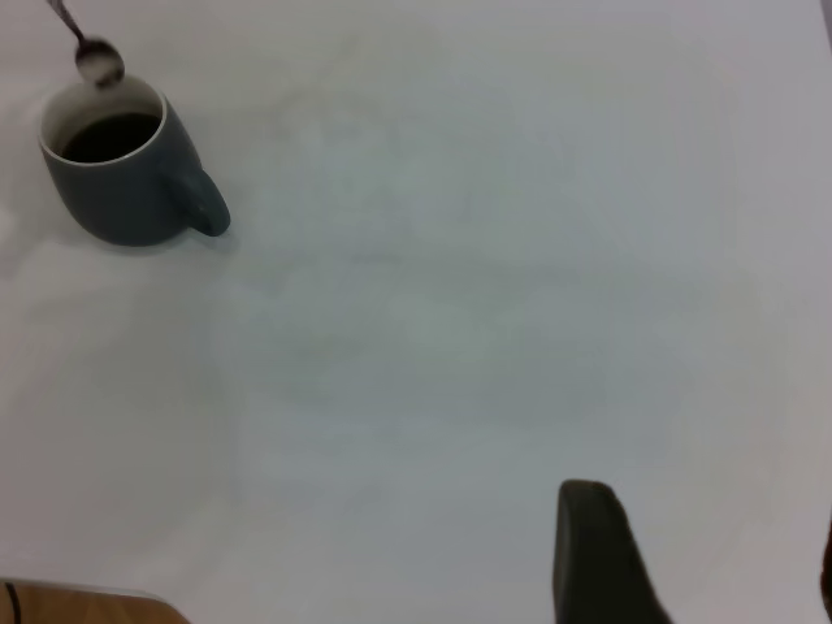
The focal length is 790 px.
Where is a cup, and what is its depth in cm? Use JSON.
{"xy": [134, 198], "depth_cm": 53.4}
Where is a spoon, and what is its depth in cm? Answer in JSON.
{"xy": [99, 64], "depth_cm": 54.9}
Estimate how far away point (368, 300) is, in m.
0.56
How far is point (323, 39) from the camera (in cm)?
68.5
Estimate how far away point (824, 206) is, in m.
0.61
